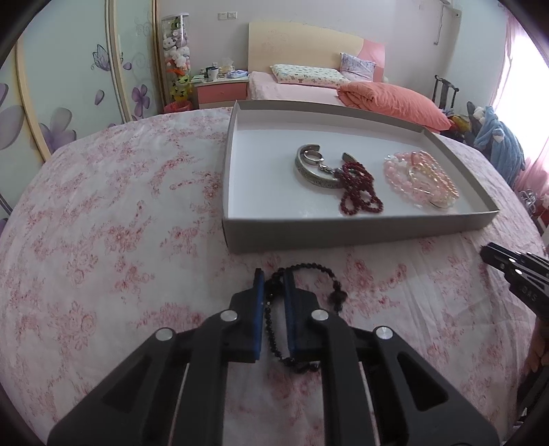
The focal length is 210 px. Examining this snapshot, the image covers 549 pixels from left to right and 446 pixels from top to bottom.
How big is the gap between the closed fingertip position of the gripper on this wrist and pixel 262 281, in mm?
24

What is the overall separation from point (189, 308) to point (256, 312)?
55mm

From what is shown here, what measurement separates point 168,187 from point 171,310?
114 mm

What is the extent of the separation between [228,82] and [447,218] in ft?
6.057

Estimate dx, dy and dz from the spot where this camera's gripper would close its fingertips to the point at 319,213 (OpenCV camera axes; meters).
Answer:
(0.036, -0.043, 0.034)

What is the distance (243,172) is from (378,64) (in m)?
2.486

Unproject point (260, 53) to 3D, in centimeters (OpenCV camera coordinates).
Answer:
(-12.6, -158.3, 148.0)

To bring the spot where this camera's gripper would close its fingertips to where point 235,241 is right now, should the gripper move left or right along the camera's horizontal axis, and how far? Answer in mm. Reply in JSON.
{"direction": "left", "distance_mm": 23}

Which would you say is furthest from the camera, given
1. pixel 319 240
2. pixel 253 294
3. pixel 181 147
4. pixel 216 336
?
pixel 181 147

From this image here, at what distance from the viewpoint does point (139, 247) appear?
0.134m

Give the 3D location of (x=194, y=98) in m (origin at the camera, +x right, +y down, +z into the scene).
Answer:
(-0.726, -1.144, 1.585)

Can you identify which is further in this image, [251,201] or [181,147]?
[181,147]

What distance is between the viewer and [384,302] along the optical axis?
0.395 ft

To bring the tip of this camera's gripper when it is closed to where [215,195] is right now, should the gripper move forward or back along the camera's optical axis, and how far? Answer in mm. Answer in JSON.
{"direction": "forward", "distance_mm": 41}

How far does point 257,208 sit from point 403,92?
55.61 inches

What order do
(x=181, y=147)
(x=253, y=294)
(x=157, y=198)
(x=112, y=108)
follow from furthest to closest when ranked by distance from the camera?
(x=112, y=108)
(x=181, y=147)
(x=157, y=198)
(x=253, y=294)

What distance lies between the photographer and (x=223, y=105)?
1.615 m

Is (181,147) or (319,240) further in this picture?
(181,147)

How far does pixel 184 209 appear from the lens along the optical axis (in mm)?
160

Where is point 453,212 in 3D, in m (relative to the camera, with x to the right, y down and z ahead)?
(0.215, -0.014, 0.184)

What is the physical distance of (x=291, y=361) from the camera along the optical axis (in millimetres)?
96

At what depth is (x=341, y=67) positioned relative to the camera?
1.599 metres

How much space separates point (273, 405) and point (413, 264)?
0.141 metres

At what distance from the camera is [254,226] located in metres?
0.116

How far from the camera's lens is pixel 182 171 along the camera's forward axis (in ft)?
0.628

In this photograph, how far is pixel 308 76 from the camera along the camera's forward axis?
1.392 meters

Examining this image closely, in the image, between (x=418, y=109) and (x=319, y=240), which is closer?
(x=319, y=240)
